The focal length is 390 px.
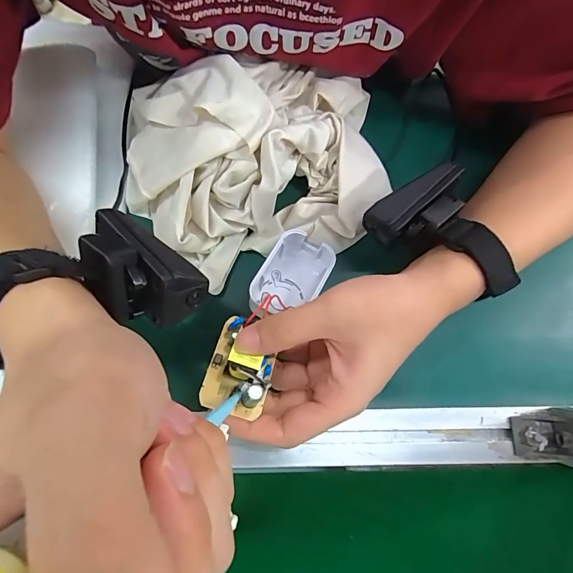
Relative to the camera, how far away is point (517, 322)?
0.34 metres

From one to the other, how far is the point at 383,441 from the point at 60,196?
0.31 metres

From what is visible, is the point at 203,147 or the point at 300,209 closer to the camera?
the point at 203,147

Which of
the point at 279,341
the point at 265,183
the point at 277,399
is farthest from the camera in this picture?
the point at 265,183

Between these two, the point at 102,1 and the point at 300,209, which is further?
the point at 300,209

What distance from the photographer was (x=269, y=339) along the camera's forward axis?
0.21 meters

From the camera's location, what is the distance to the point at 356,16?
24.8 cm

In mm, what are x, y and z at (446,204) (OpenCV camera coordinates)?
(103, -53, 251)

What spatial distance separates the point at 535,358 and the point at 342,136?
244mm

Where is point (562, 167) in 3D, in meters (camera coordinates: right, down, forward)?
(0.186, -0.080, 0.262)

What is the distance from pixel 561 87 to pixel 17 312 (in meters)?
0.34

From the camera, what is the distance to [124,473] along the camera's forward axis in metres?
0.08

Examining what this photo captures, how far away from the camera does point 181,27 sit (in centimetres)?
25.2

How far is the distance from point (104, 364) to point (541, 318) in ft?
1.16

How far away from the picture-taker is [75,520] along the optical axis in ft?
0.23

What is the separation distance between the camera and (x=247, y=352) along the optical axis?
22.2 cm

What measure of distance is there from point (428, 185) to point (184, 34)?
192 mm

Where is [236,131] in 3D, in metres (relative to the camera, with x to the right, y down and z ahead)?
(-0.036, -0.110, 0.274)

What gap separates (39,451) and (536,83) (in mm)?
340

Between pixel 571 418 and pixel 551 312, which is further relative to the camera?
pixel 551 312

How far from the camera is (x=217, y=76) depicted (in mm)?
266

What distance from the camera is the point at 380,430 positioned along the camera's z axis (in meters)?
0.29

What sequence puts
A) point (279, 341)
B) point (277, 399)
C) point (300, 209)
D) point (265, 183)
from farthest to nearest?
point (300, 209) → point (265, 183) → point (277, 399) → point (279, 341)
